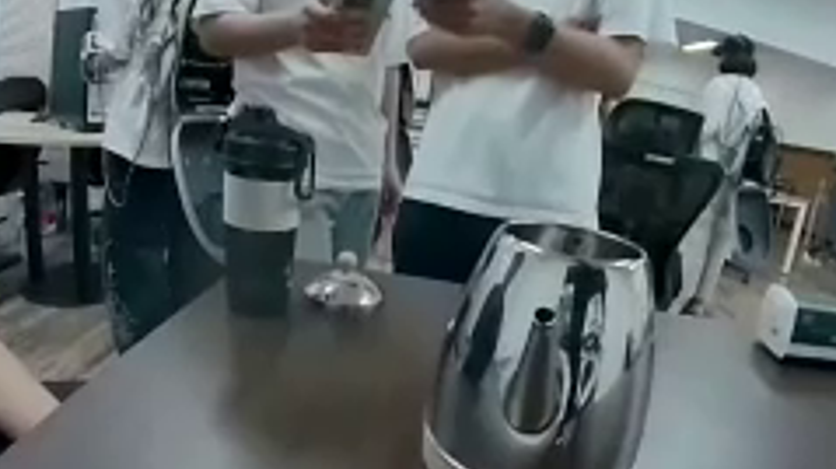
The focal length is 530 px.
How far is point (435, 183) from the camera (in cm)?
97.3
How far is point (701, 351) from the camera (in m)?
0.660
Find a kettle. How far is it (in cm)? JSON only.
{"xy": [536, 411], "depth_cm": 28.3}
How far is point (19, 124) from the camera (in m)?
1.727
